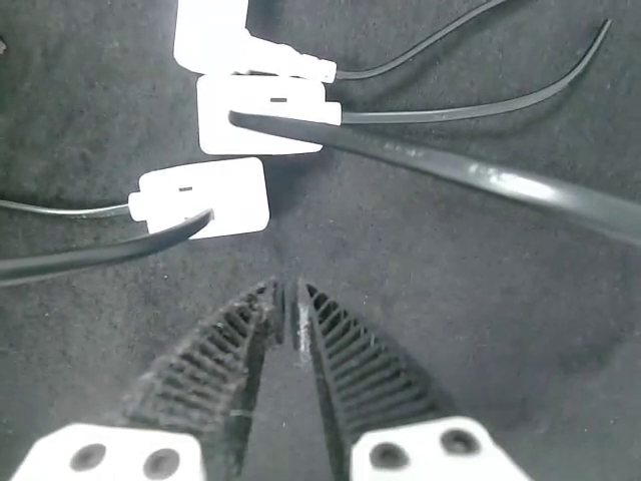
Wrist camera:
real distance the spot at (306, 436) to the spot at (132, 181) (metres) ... 0.152
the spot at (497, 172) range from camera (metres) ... 0.072
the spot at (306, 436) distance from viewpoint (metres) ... 0.235
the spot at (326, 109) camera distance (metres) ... 0.183
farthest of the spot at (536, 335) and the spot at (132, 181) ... spot at (536, 335)
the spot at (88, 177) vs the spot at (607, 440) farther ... spot at (607, 440)
